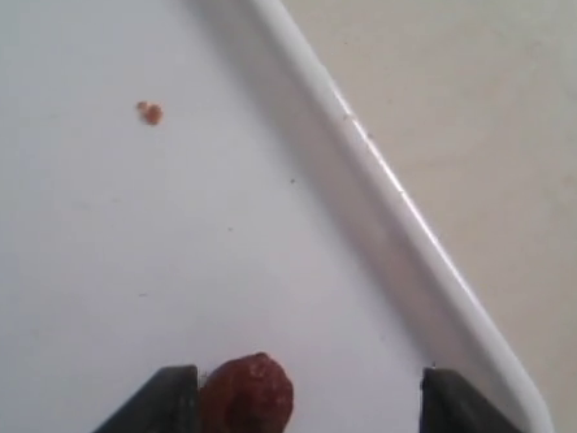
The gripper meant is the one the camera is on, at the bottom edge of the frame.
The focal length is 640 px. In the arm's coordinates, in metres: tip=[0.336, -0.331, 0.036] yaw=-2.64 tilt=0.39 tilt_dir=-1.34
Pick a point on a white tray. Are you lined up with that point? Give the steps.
White tray: pixel (13, 249)
Spot straight below the gripper: (293, 366)
Error right in the picture ≈ -0.072 m
Error up in the picture ≈ 0.031 m
Picture right, in the arm's axes = (cos(yaw), sin(yaw)) = (cos(-2.64), sin(-2.64)) = (-0.877, -0.481)
Picture up, in the arm's axes = (-sin(yaw), cos(yaw)) = (0.481, -0.877)
Move = error right * picture right + error up * picture up = -0.072 * (-0.877, -0.481) + 0.031 * (0.481, -0.877) = (0.078, 0.007) m
Goal = tip + move = (0.336, -0.331) + (0.078, 0.007) = (0.414, -0.324) m
Distance to move = sqrt(0.078^2 + 0.007^2) = 0.078 m
Lined up (within 0.02 m)? 0.078 >= 0.02, so no
